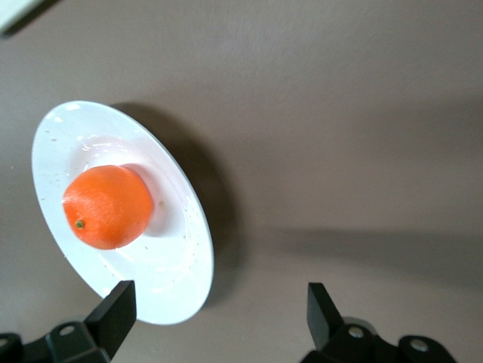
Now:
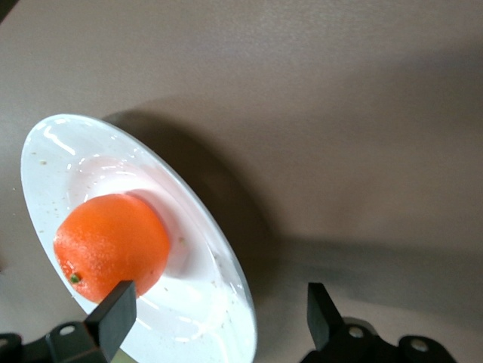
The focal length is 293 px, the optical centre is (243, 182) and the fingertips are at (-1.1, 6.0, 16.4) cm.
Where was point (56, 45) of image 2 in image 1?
[70, 50]
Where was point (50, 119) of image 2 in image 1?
[67, 104]
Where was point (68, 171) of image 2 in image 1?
[73, 147]
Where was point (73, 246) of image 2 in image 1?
[80, 199]
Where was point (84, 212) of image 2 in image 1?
[90, 174]
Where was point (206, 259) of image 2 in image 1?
[180, 219]
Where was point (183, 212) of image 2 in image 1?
[166, 180]
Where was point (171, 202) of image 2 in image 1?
[157, 173]
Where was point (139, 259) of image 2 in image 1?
[130, 212]
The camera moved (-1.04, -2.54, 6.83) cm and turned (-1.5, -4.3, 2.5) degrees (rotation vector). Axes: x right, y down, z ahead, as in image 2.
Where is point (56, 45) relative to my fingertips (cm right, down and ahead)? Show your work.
Same point in image 1: (70, 50)
Lens distortion: small
With the camera's turn undone = (70, 50) rotated by (1.5, 4.3, -2.5) degrees = (91, 53)
Shift in x = 91 - 56 = 35 px
Pixels from centre = 91 - 243 = -152 px
Depth = (focal length · move right - pixels from centre · move ahead) / shift = (293 · (-1.04) - (-152) · 6.83) / 35 = (-304.72 - (-1038.16)) / 35 = 733.44 / 35 = 21.0 cm
Right of the camera ≈ -13.6 cm
Down from the camera ≈ -9.9 cm
From the fingertips = (right, down, depth) - fingertips = (-13.6, -9.9, 21.0) - (-1.1, 6.0, 16.4) = (-12.5, -15.9, 4.6) cm
Is that point where the fingertips would close? no
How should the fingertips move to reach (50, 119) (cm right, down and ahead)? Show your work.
Same point in image 1: (67, 104)
Lens distortion: small
With the camera's turn undone = (67, 104) rotated by (1.5, 4.3, -2.5) degrees = (91, 106)
Shift in x = 91 - 50 = 41 px
Pixels from centre = 91 - 243 = -152 px
Depth = (focal length · move right - pixels from centre · move ahead) / shift = (293 · (-1.04) - (-152) · 6.83) / 41 = (-304.72 - (-1038.16)) / 41 = 733.44 / 41 = 17.9 cm
Right of the camera = (x - centre x) · depth / focal length = (50 - 243) · 17.9 / 293 = -11.8 cm
Down from the camera = (y - centre y) · depth / focal length = (119 - 182) · 17.9 / 293 = -3.8 cm
From the fingertips = (right, down, depth) - fingertips = (-11.8, -3.8, 17.9) - (-1.1, 6.0, 16.4) = (-10.7, -9.8, 1.5) cm
Is that point where the fingertips would close? no
